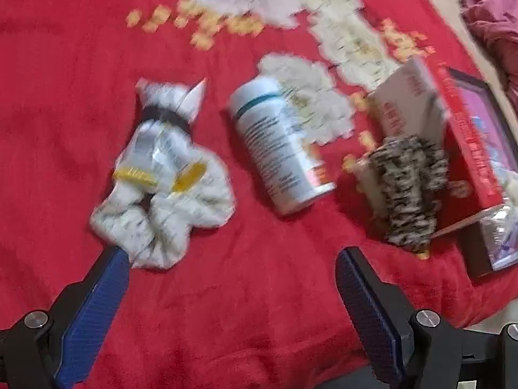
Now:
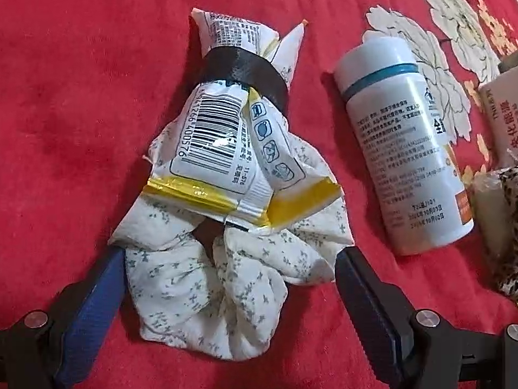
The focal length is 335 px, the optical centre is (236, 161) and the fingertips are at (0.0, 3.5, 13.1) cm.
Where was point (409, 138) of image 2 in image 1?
[271, 138]
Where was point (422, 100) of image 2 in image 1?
[279, 114]
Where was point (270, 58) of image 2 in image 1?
[178, 106]
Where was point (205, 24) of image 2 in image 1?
[141, 92]
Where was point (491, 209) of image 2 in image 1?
[367, 181]
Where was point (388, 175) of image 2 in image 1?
[263, 163]
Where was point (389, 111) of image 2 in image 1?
[258, 124]
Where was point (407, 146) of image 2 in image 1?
[270, 143]
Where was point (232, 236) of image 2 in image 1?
[156, 199]
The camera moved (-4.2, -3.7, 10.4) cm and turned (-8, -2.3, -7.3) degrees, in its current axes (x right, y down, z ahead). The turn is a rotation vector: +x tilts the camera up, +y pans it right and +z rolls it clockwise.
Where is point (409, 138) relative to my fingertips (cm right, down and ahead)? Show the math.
In image 1: (271, 138)
Lens distortion: too large to triangulate
Depth ≈ 14.3 cm
Right of the camera ≈ 8.2 cm
Down from the camera ≈ -1.1 cm
From the fingertips = (right, down, depth) - fingertips = (8.2, -1.1, 14.3) - (0.0, 3.5, 13.1) = (8.2, -4.6, 1.2) cm
Would closing now pinch that exact spot? no
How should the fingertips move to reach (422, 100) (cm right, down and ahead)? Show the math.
In image 1: (279, 114)
Lens distortion: too large to triangulate
Depth ≈ 14.4 cm
Right of the camera ≈ 9.1 cm
Down from the camera ≈ -3.0 cm
From the fingertips = (right, down, depth) - fingertips = (9.1, -3.0, 14.4) - (0.0, 3.5, 13.1) = (9.1, -6.5, 1.3) cm
Would closing now pinch that exact spot? no
